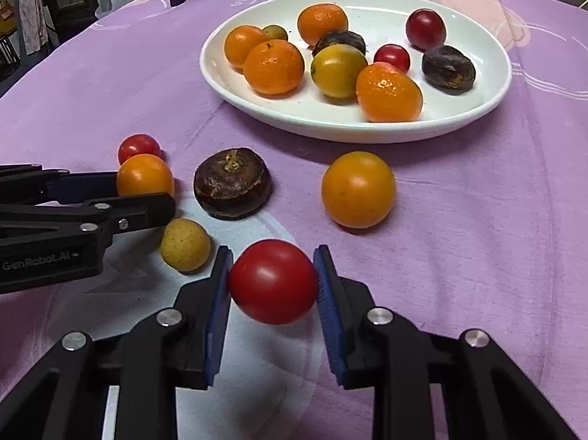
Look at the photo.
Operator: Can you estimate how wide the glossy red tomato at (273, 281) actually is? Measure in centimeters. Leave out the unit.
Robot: 3.0
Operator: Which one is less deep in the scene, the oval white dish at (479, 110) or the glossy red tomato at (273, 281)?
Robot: glossy red tomato
